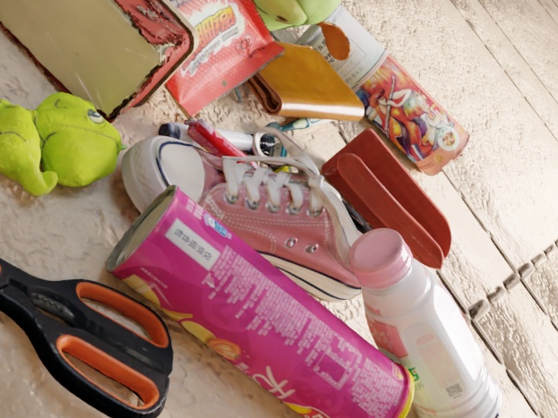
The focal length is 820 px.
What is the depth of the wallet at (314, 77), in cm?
81.0
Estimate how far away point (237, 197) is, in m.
0.571
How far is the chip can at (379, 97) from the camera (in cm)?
91.8
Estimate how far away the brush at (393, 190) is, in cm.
77.9
